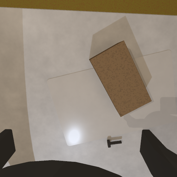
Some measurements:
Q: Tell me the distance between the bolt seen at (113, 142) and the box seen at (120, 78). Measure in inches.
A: 9 inches
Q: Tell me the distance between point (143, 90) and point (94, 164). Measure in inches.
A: 12 inches
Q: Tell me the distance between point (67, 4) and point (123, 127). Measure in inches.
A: 40 inches
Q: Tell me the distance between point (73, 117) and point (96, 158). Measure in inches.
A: 7 inches
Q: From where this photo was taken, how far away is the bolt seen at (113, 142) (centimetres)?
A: 42 centimetres
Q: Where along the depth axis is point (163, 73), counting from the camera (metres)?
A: 0.39 metres
